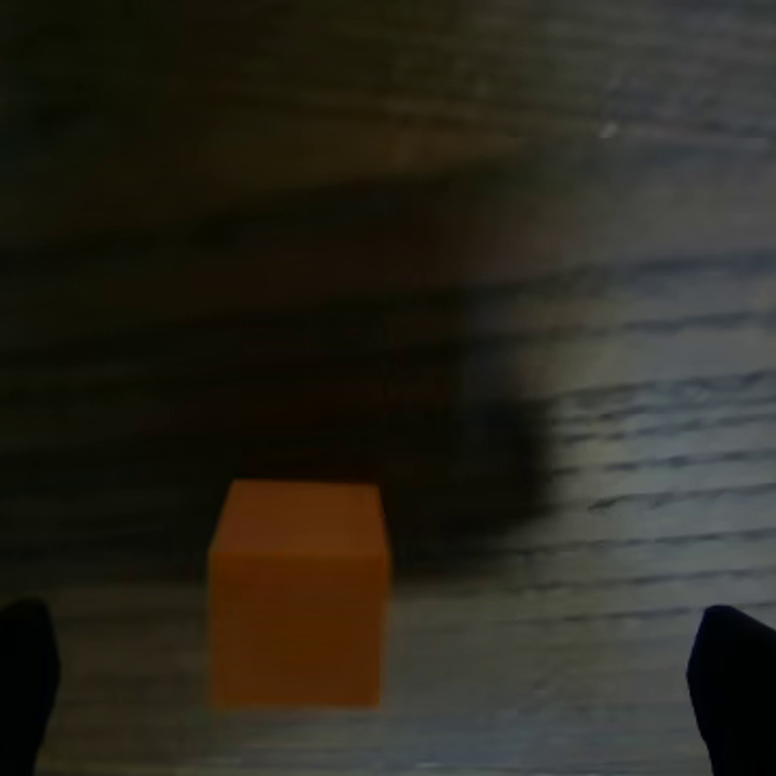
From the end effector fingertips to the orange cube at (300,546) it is 1.7 cm.
